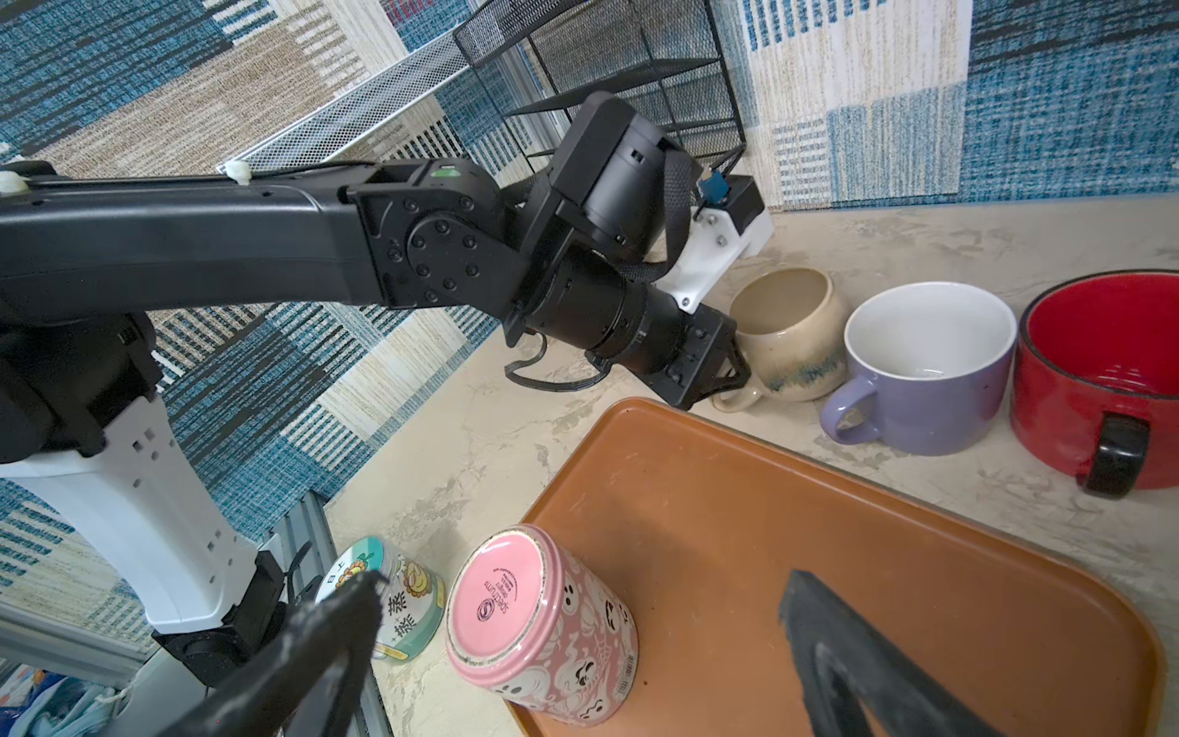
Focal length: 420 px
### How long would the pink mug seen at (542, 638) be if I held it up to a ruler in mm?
135

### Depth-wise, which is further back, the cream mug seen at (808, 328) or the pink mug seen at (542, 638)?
cream mug

